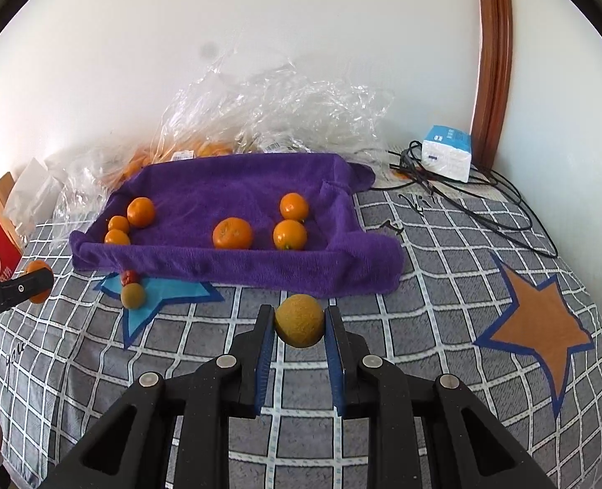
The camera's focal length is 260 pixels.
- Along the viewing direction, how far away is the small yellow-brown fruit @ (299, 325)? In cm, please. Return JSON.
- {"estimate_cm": 10.6}
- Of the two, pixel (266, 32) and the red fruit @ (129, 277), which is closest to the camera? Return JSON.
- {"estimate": "red fruit @ (129, 277)"}
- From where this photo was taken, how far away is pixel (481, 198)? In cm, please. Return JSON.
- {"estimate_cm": 33.0}
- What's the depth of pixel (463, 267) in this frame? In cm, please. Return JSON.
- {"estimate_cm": 23.0}
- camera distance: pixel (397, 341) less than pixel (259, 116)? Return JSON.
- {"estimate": true}
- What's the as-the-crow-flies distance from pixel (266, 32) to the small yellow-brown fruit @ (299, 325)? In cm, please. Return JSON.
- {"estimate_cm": 49.7}
